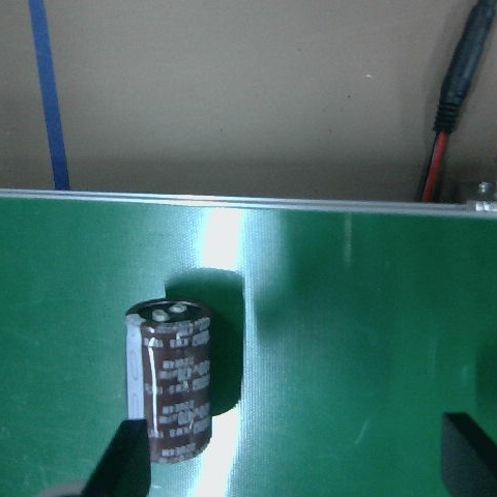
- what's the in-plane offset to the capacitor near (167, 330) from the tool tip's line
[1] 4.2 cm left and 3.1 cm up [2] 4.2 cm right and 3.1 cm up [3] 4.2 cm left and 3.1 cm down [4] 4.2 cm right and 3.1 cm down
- 1
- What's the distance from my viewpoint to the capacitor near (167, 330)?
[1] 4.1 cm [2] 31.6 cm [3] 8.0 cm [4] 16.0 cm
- 4
